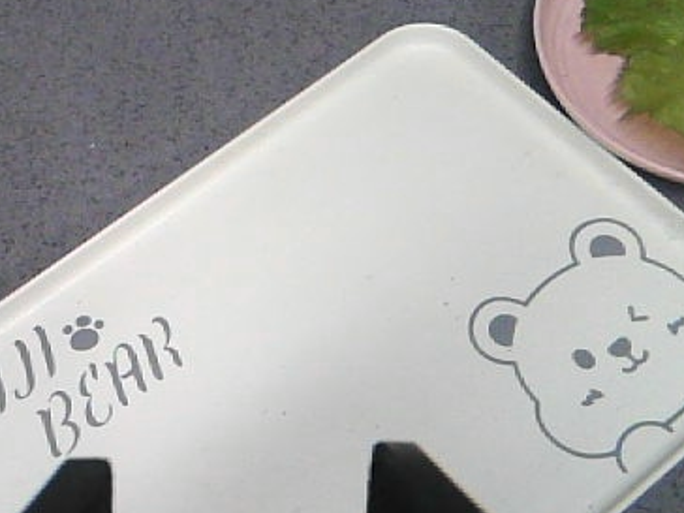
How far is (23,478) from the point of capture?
1.329 ft

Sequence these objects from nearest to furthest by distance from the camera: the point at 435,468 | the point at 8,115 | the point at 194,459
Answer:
the point at 435,468 → the point at 194,459 → the point at 8,115

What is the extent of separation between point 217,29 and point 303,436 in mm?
248

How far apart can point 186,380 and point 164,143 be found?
0.453ft

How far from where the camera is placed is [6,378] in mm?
426

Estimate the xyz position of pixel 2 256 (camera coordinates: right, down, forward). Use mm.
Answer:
(-174, 0, 460)

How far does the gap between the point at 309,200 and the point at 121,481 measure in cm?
17.0

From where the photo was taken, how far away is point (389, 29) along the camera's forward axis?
0.530 metres

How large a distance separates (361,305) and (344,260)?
0.026 meters

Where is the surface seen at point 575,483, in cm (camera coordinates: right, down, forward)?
(10.1, 9.9, 41.0)

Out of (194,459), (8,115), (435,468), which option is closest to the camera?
(435,468)

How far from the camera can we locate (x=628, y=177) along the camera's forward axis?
18.48 inches

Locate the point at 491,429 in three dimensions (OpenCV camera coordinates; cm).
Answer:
(6.7, 7.8, 42.1)

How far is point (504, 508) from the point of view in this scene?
0.405 m

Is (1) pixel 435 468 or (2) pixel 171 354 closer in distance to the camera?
(1) pixel 435 468

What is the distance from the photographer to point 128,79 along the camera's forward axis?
513mm

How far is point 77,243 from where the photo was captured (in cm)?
46.4

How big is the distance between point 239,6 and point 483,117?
0.157 meters

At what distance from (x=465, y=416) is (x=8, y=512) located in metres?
0.211

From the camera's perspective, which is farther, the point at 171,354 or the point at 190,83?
the point at 190,83

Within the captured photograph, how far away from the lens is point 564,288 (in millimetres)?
453

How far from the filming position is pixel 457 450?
1.364 feet

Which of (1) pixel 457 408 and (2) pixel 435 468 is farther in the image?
(1) pixel 457 408
